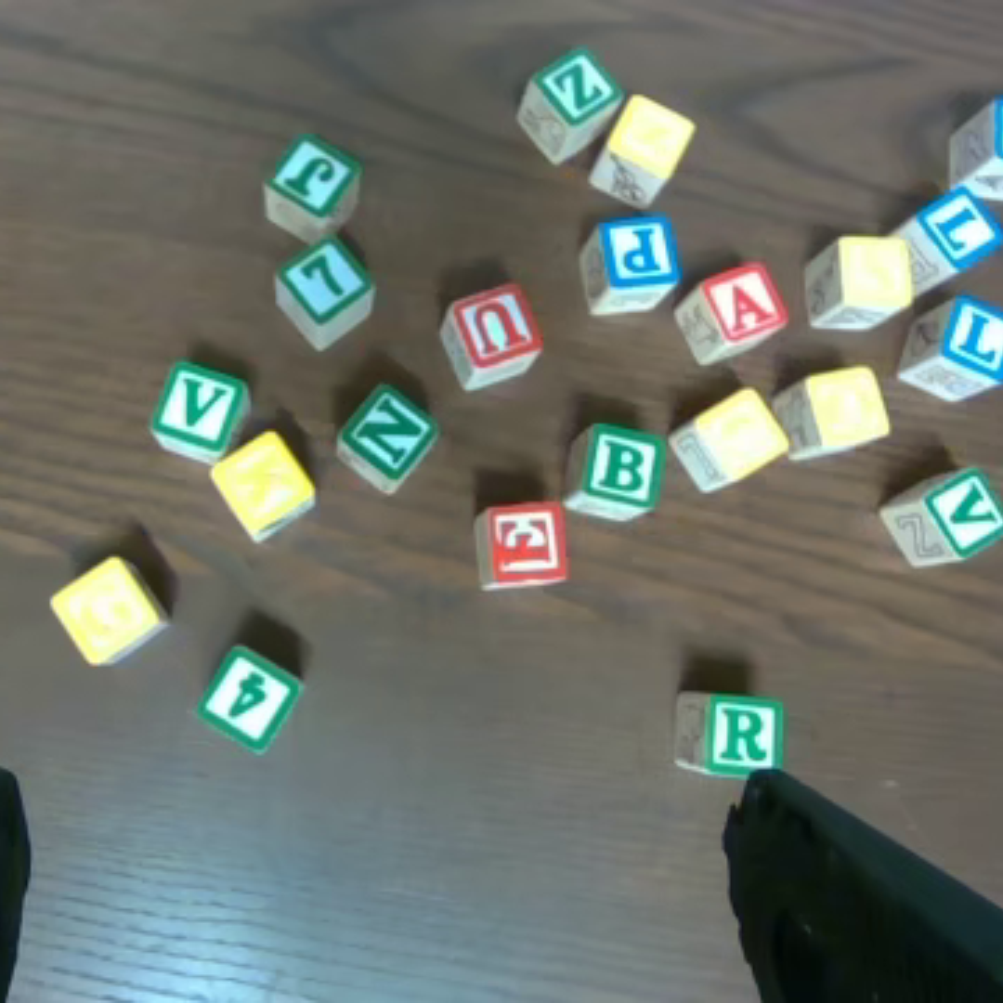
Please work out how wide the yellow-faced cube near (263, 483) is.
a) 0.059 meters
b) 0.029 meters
b
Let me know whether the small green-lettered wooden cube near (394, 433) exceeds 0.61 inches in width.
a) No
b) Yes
b
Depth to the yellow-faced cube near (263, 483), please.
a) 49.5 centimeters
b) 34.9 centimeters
b
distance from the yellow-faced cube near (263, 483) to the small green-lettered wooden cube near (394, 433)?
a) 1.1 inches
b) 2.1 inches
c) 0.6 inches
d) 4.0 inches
b
